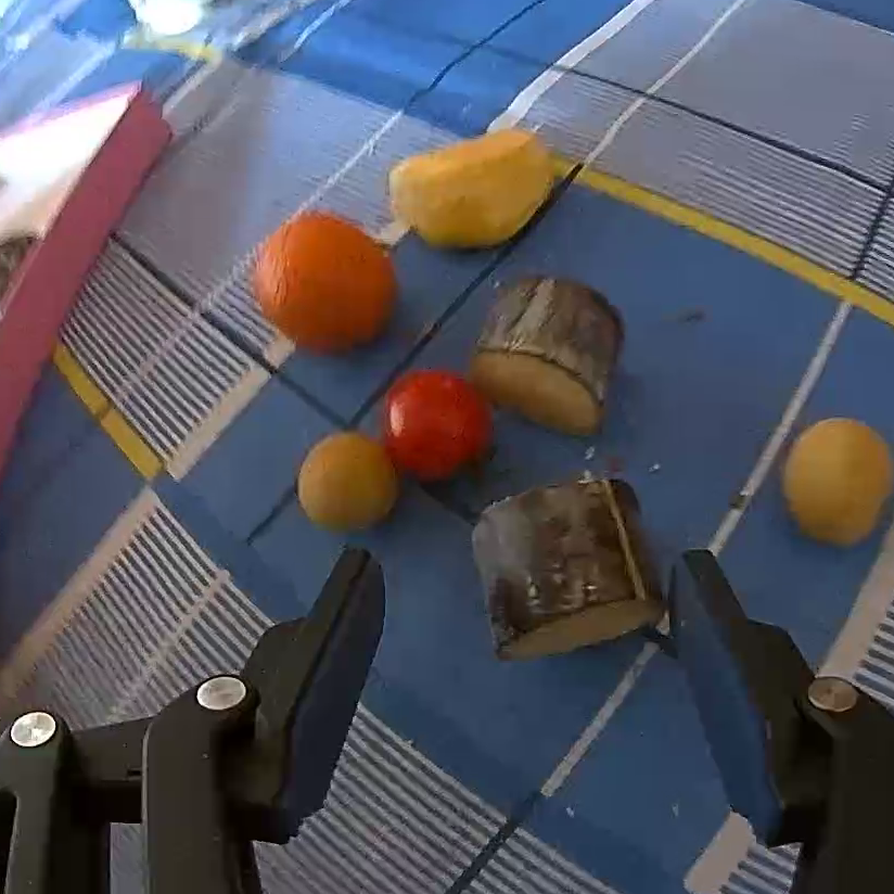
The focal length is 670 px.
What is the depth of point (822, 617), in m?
0.133
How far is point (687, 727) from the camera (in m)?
0.127
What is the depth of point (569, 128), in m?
0.223
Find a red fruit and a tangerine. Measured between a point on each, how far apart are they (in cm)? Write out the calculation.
Red fruit: at (433, 413), depth ≈ 15.2 cm
Tangerine: at (324, 281), depth ≈ 16.5 cm
Offset across the image ≈ 4.5 cm
Depth offset = 16.5 − 15.2 = 1.3 cm
Straight-line distance = √(offset across the image² + depth offset²) = √(4.5² + 1.3²) = 4.7 cm
